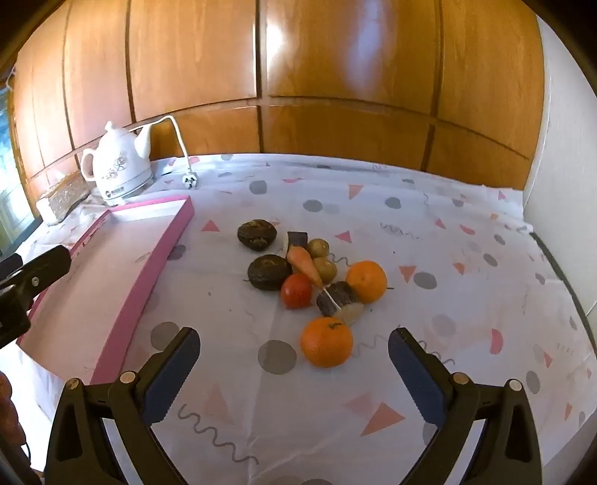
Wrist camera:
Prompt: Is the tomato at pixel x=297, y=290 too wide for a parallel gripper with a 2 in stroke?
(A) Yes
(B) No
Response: B

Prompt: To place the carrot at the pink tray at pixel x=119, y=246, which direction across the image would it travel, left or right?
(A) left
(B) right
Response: A

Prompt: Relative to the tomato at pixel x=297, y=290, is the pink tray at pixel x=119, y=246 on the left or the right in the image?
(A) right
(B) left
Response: B

